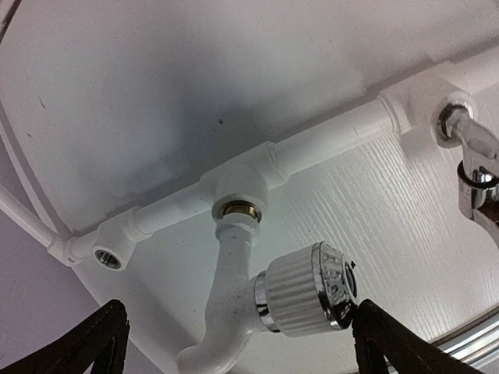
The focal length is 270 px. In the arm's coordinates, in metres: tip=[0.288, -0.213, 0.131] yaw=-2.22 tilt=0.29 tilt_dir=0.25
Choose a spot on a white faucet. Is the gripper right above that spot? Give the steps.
White faucet: pixel (234, 296)
Spot straight below the gripper: (247, 306)
Gap right in the image: about -0.007 m
Gap up in the image: about -0.002 m
Image right, in the arm's axes = (cos(yaw), sin(yaw)) = (cos(-2.22), sin(-2.22)) = (-0.605, -0.797)
Image up, in the arm's axes = (-sin(yaw), cos(yaw)) = (0.797, -0.605)
Move = gap right * image right + gap up * image up = -0.007 * (-0.605, -0.797) + (-0.002) * (0.797, -0.605) = (0.003, 0.007) m
Target = tip + move = (0.288, -0.213) + (0.003, 0.007) = (0.291, -0.206) m
Length of the move = sqrt(0.003^2 + 0.007^2) = 0.008 m
Lined up (within 0.02 m)? 0.008 < 0.02, so yes
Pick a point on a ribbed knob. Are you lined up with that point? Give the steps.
Ribbed knob: pixel (307, 301)
Spot straight below the gripper: (247, 306)
Gap right in the image: about 0.023 m
Gap up in the image: about 0.011 m
Image right, in the arm's axes = (cos(yaw), sin(yaw)) = (cos(-2.22), sin(-2.22)) = (-0.605, -0.797)
Image up, in the arm's axes = (-sin(yaw), cos(yaw)) = (0.797, -0.605)
Move = gap right * image right + gap up * image up = 0.023 * (-0.605, -0.797) + 0.011 * (0.797, -0.605) = (-0.005, -0.025) m
Target = tip + move = (0.288, -0.213) + (-0.005, -0.025) = (0.283, -0.238) m
Length of the move = sqrt((-0.005)^2 + (-0.025)^2) = 0.025 m
Lined up (within 0.02 m)? 0.025 >= 0.02, so no
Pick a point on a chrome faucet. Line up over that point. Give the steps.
Chrome faucet: pixel (467, 155)
Spot straight below the gripper: (247, 306)
Gap right in the image: about 0.107 m
Gap up in the image: about 0.061 m
Image right, in the arm's axes = (cos(yaw), sin(yaw)) = (cos(-2.22), sin(-2.22)) = (-0.605, -0.797)
Image up, in the arm's axes = (-sin(yaw), cos(yaw)) = (0.797, -0.605)
Move = gap right * image right + gap up * image up = 0.107 * (-0.605, -0.797) + 0.061 * (0.797, -0.605) = (-0.016, -0.122) m
Target = tip + move = (0.288, -0.213) + (-0.016, -0.122) = (0.272, -0.335) m
Length of the move = sqrt((-0.016)^2 + (-0.122)^2) = 0.123 m
Already lined up (within 0.02 m)? 0.123 >= 0.02, so no
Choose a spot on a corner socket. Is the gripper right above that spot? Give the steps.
Corner socket: pixel (107, 259)
Spot straight below the gripper: (247, 306)
Gap right in the image: about -0.156 m
Gap up in the image: about -0.056 m, after correcting for the viewing angle (in raw pixels, the point is above the landing spot)
Image right, in the arm's axes = (cos(yaw), sin(yaw)) = (cos(-2.22), sin(-2.22)) = (-0.605, -0.797)
Image up, in the arm's axes = (-sin(yaw), cos(yaw)) = (0.797, -0.605)
Move = gap right * image right + gap up * image up = -0.156 * (-0.605, -0.797) + (-0.056) * (0.797, -0.605) = (0.050, 0.158) m
Target = tip + move = (0.288, -0.213) + (0.050, 0.158) = (0.338, -0.055) m
Length of the move = sqrt(0.050^2 + 0.158^2) = 0.166 m
Lined up (within 0.02 m)? 0.166 >= 0.02, so no
